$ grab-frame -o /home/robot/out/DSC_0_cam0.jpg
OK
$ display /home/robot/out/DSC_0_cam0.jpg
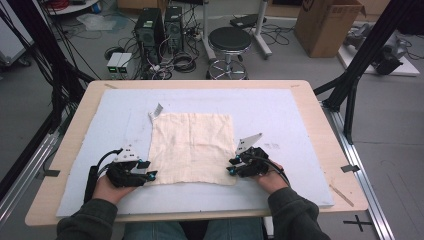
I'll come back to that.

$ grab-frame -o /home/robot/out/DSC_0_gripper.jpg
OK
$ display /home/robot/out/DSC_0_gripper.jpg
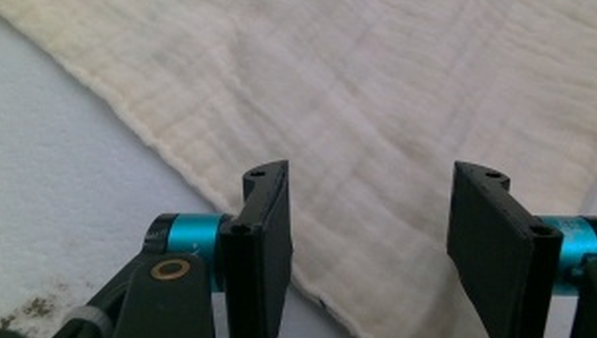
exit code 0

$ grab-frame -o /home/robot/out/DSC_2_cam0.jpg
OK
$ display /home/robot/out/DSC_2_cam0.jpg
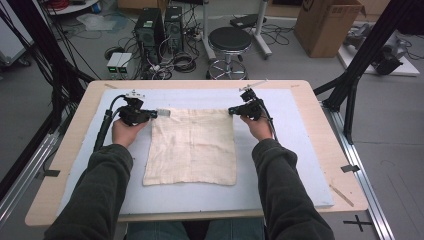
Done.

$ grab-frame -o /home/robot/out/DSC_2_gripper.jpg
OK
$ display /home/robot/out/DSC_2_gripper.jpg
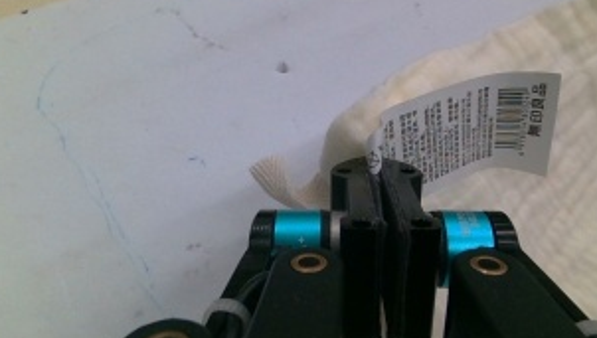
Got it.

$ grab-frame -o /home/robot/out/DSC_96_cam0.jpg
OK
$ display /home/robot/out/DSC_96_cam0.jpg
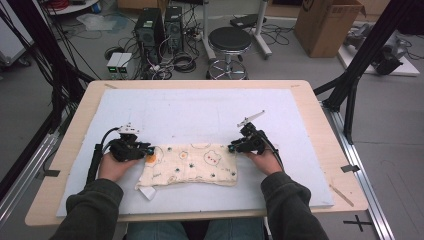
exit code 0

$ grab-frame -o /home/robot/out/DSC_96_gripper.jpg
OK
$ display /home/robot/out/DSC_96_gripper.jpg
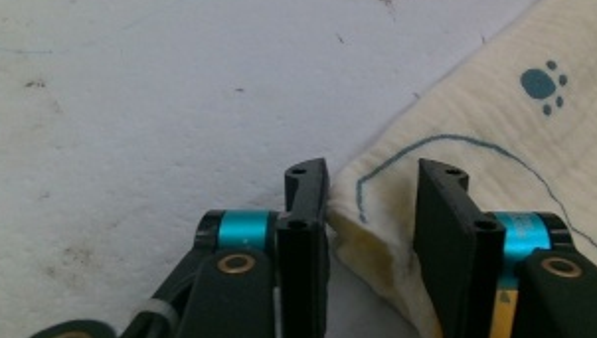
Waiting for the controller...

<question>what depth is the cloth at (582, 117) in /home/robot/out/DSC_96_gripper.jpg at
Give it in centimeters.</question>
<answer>~12.6 cm</answer>
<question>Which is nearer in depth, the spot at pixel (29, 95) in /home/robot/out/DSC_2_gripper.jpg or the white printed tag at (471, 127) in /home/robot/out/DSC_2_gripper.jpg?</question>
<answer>the white printed tag at (471, 127) in /home/robot/out/DSC_2_gripper.jpg</answer>
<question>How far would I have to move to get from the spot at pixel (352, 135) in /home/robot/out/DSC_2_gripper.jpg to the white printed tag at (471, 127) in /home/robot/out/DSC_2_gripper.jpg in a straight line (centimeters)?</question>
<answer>~4.4 cm</answer>
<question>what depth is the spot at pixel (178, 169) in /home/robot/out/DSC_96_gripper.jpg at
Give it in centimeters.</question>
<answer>~11.7 cm</answer>
